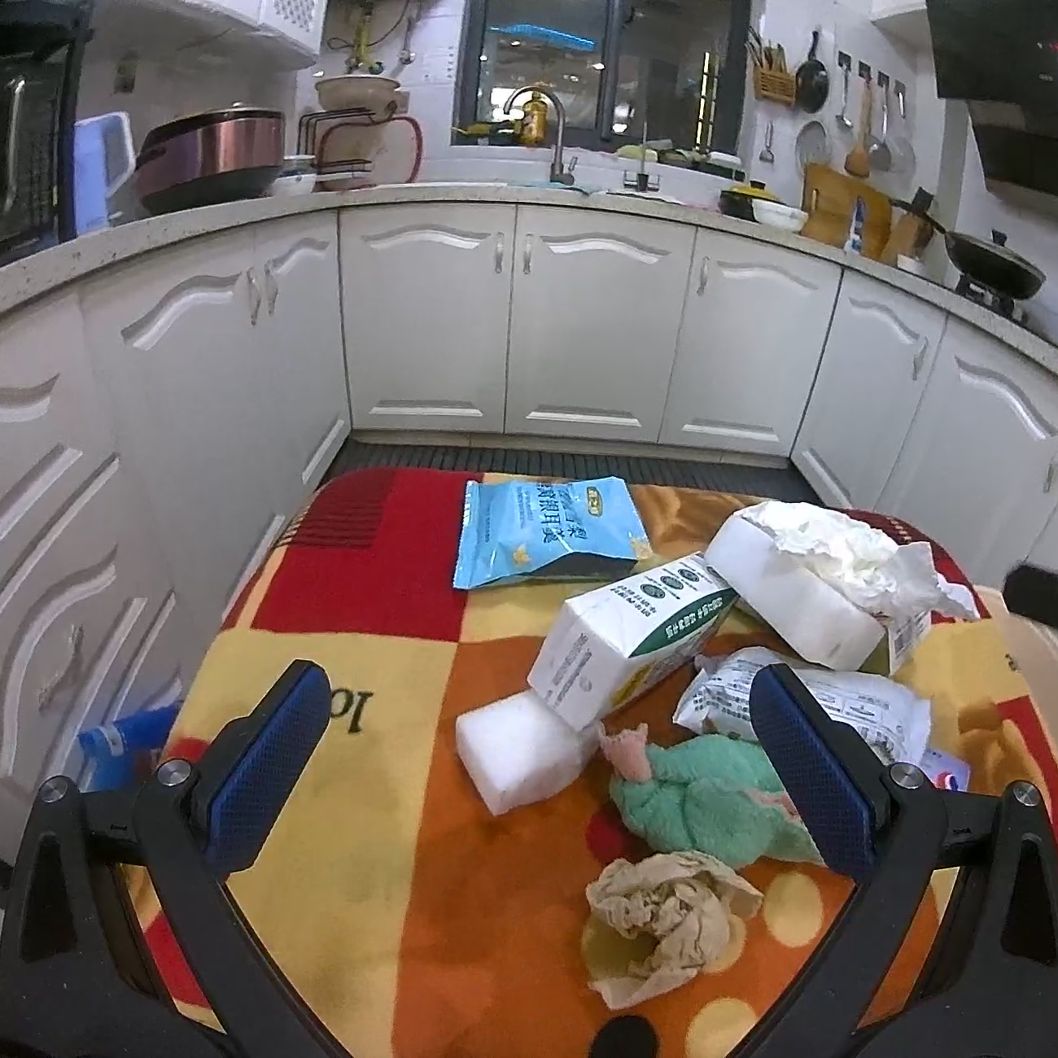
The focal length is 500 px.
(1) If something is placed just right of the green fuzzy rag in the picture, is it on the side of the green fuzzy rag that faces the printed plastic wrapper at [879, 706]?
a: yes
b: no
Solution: a
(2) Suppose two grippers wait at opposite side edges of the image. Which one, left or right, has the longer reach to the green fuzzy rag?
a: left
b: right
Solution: a
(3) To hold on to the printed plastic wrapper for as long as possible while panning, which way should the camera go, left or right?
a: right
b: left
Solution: a
